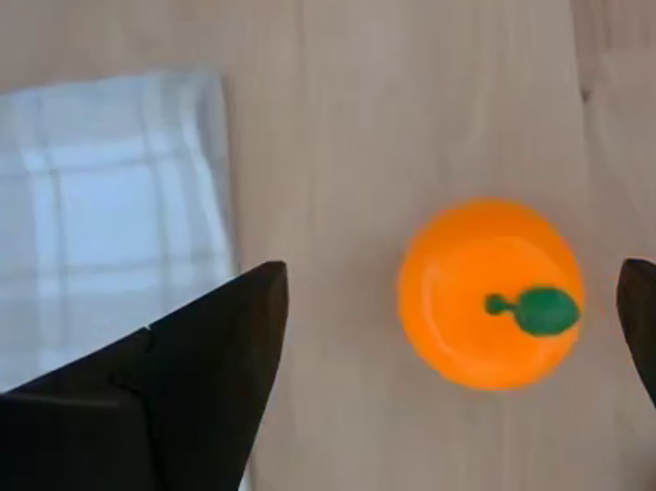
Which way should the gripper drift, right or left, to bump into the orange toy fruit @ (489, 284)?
right
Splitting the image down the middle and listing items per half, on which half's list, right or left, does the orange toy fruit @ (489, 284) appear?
right
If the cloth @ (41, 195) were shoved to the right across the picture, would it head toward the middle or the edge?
the middle
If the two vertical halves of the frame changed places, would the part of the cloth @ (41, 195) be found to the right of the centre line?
yes
